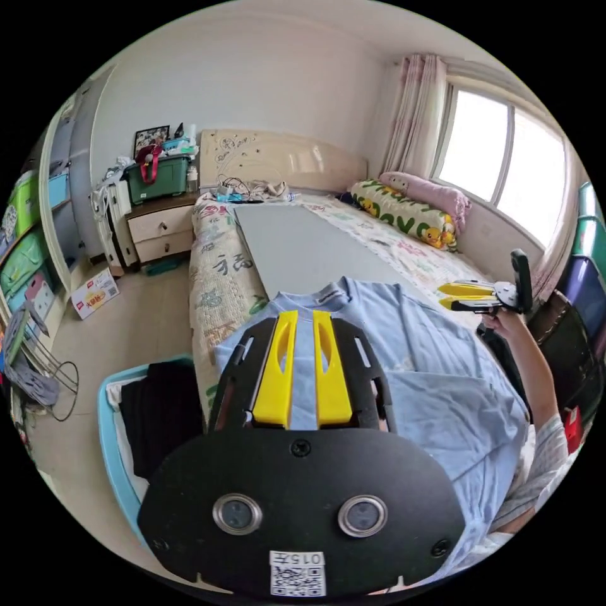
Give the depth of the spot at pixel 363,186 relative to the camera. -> ~1.802m.
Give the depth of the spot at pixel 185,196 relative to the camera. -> ~1.311m.
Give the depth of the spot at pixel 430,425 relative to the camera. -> ~0.248m.
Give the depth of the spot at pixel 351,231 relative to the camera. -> ~1.086m.
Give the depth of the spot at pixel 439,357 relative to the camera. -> ~0.383m.
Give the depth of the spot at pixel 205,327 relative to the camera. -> ~0.409m.
